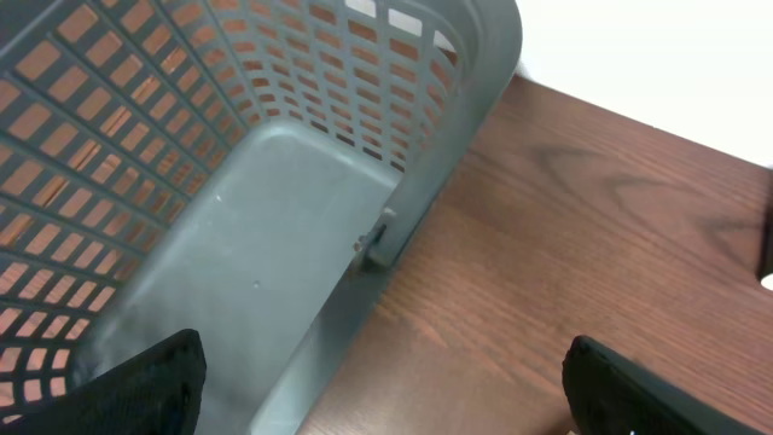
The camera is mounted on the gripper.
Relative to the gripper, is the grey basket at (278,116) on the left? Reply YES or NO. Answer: YES
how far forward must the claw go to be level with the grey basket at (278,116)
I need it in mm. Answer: 393
